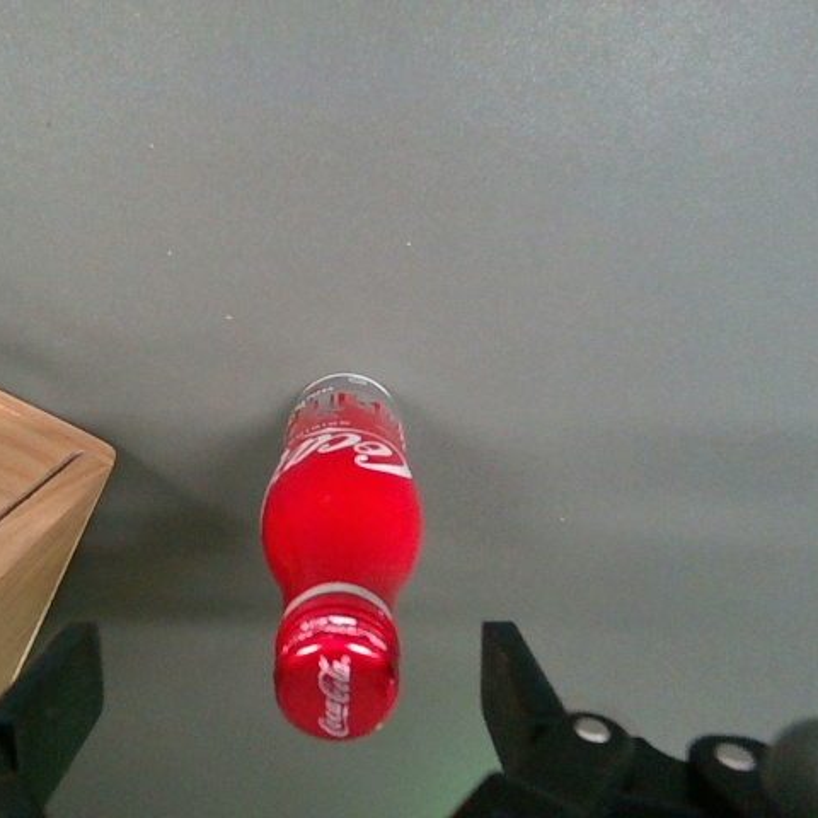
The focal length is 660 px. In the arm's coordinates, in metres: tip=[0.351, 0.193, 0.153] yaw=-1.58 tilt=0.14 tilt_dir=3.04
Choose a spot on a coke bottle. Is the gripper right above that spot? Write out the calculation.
Coke bottle: at (341, 520)
Where the gripper would land: (283, 635)
Offset right in the picture ≈ 0.014 m
Offset up in the picture ≈ 0.014 m
Picture right, in the arm's axes = (cos(yaw), sin(yaw)) = (cos(-1.58), sin(-1.58)) = (-0.009, -1.000)
Picture up, in the arm's axes = (-sin(yaw), cos(yaw)) = (1.000, -0.009)
Move = offset right × picture right + offset up × picture up = 0.014 × (-0.009, -1.000) + 0.014 × (1.000, -0.009) = (0.014, -0.014) m
Goal = tip + move = (0.351, 0.193) + (0.014, -0.014) = (0.365, 0.179) m
Distance to move = √(0.014² + (-0.014)²) = 0.01980 m
Lined up (within 0.02 m)? 0.01980 < 0.02, so yes
